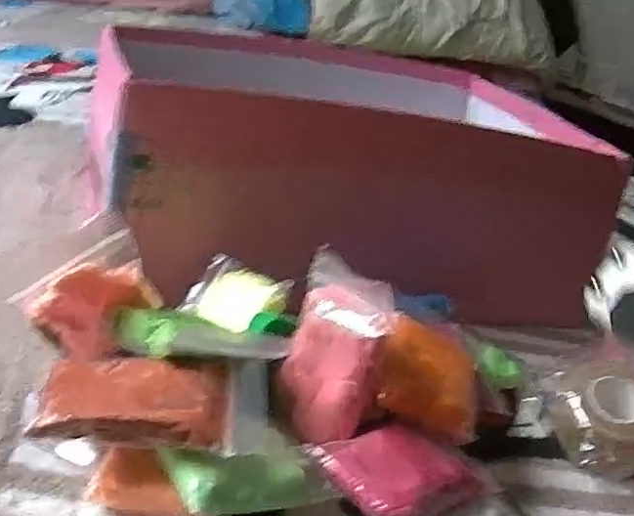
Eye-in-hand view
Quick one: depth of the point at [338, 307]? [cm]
The point at [338, 307] sits about 24.9 cm away.
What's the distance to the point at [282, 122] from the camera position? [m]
Looks like 0.318 m.
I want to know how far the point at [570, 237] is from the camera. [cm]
Depth: 39.4 cm.
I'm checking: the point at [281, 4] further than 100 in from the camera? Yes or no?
no
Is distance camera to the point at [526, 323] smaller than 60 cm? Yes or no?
yes
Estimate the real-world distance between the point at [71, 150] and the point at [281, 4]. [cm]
They're about 85.3 cm apart.
